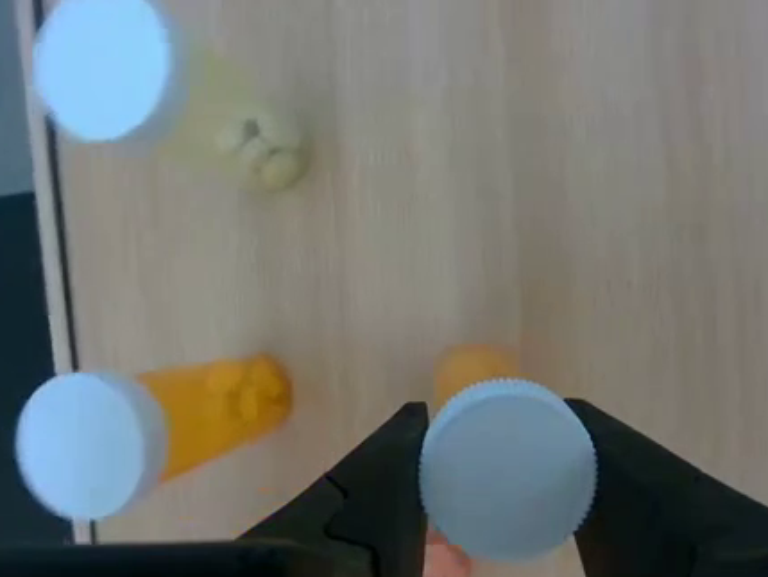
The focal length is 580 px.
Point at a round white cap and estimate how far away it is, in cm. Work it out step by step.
Pixel: (507, 477)
Endpoints: (507, 380), (507, 559)
Size in the image = 559 - 380 = 179 px
Real size ≈ 2.5 cm
Distance from the camera = focal length · real size / size in the image = 580 · 2.5 / 179 = 8.1 cm
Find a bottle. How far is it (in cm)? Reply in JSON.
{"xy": [117, 430], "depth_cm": 10.0}
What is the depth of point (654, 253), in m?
0.141
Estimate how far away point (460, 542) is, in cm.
8.2
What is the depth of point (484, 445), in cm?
8.1
